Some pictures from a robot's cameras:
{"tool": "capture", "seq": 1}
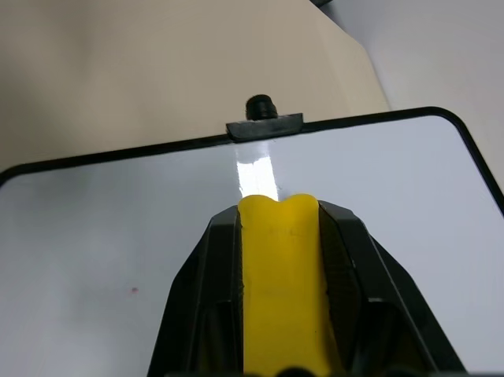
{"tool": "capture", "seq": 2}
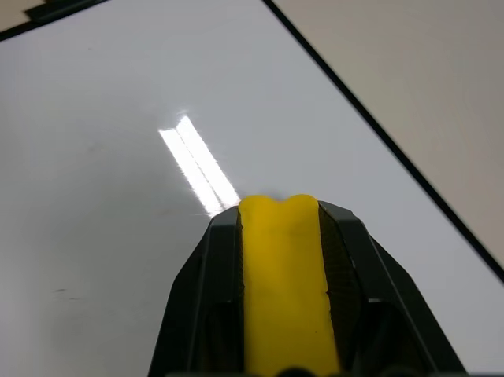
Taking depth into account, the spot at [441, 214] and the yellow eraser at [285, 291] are 7 cm apart.
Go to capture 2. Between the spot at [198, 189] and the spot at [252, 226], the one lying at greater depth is the spot at [198, 189].
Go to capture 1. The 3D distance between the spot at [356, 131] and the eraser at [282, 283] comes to 7 cm.
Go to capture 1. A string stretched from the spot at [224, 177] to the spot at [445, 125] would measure 9 cm.
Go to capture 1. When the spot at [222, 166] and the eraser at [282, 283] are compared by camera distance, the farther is the spot at [222, 166].
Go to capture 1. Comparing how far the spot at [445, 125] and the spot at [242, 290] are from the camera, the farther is the spot at [445, 125].
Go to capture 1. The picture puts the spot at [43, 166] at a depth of 11 cm.
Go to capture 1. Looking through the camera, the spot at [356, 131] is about 12 cm away.
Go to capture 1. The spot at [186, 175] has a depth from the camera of 12 cm.
